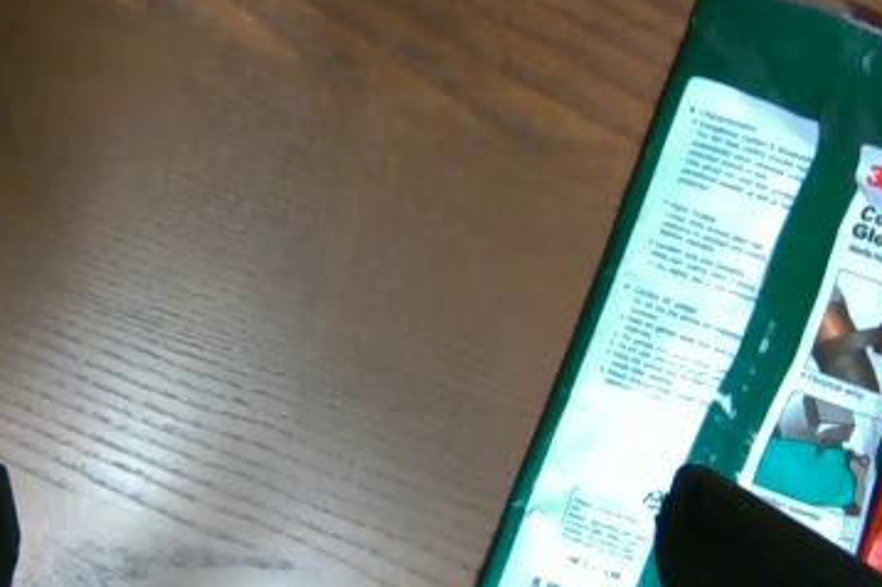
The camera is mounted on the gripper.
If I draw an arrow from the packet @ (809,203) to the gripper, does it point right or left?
left
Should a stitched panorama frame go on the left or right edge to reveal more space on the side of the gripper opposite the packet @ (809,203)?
left
